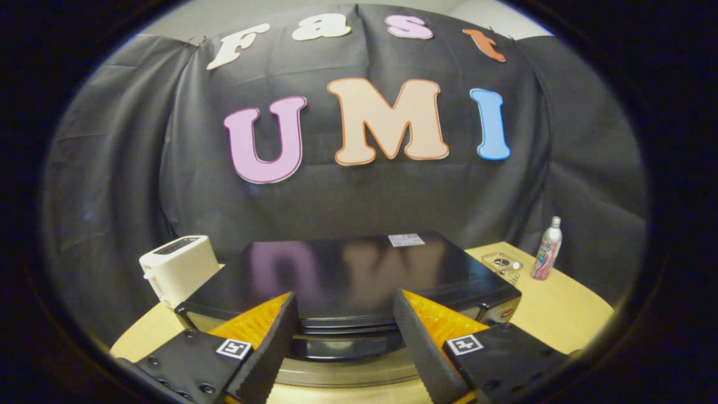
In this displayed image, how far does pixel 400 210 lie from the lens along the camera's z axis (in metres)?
0.623

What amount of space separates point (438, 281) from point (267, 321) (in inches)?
6.33

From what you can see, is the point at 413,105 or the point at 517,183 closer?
the point at 413,105

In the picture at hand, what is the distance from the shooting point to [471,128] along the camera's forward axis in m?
0.578

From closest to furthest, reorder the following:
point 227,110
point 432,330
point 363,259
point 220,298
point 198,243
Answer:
point 432,330 < point 220,298 < point 363,259 < point 198,243 < point 227,110

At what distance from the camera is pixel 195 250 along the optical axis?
0.365 meters

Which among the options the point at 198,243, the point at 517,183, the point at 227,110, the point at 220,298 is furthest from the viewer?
the point at 517,183

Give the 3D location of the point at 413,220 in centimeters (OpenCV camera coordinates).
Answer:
(17.1, 6.4, 63.1)

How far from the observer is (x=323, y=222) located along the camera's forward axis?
2.041 feet

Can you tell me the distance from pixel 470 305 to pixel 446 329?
79 millimetres

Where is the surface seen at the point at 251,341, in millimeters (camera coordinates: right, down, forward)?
(-51, 75, 66)

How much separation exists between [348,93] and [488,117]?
0.488 metres

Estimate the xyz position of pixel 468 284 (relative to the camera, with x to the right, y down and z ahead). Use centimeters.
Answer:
(10.9, 9.0, 16.9)

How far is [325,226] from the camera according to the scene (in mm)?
625

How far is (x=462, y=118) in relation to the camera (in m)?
0.569

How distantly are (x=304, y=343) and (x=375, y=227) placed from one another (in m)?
0.521

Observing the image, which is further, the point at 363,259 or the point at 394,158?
the point at 394,158

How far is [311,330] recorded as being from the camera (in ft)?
0.411

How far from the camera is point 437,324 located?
88mm

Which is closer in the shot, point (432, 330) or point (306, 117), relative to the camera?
point (432, 330)

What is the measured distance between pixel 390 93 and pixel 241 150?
505mm

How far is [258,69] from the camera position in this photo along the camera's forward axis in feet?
1.703

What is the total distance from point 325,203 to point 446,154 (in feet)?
1.354
